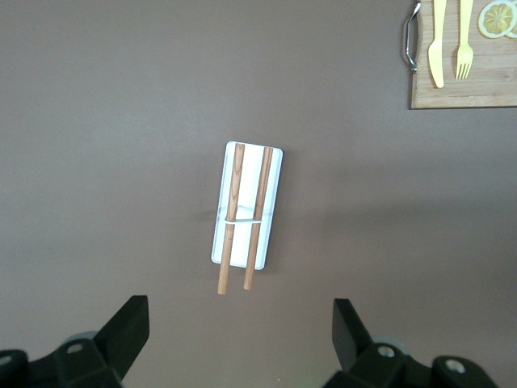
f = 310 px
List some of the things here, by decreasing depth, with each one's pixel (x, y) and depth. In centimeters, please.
- white rectangular tray: [252, 158]; 55.4 cm
- wooden cutting board: [491, 81]; 54.8 cm
- yellow knife: [435, 51]; 53.9 cm
- yellow fork: [464, 52]; 53.7 cm
- wooden stick: [262, 189]; 49.7 cm
- wooden stick: [237, 170]; 46.4 cm

